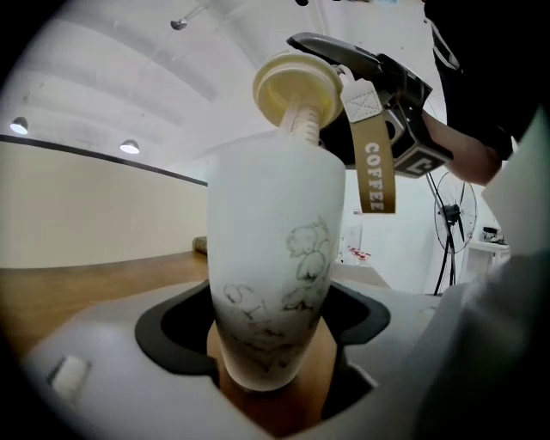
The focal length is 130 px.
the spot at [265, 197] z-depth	3.0 inches
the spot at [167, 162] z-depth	120.8 inches
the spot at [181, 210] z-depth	15.6 inches
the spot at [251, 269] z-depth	3.0 inches
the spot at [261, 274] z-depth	3.0 inches
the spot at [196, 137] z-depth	97.2 inches
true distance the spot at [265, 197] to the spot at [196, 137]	138.8 inches
